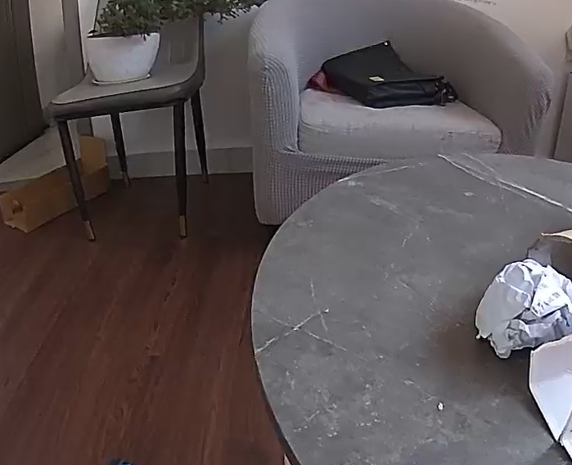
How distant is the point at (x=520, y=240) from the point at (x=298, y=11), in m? Just about 1.216 m.
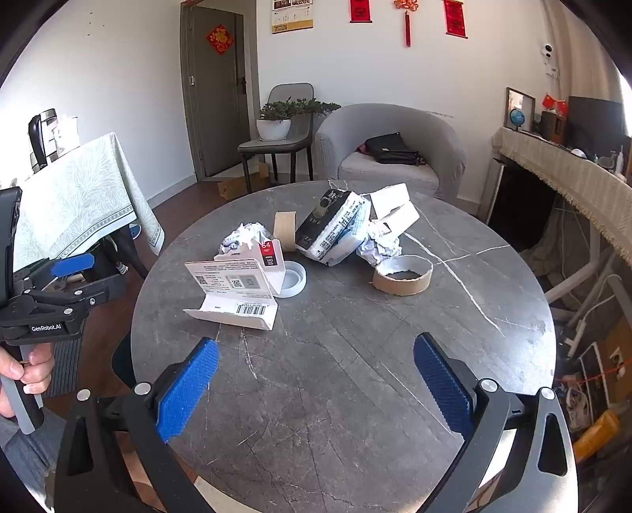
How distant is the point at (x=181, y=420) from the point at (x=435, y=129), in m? Just about 1.434 m.
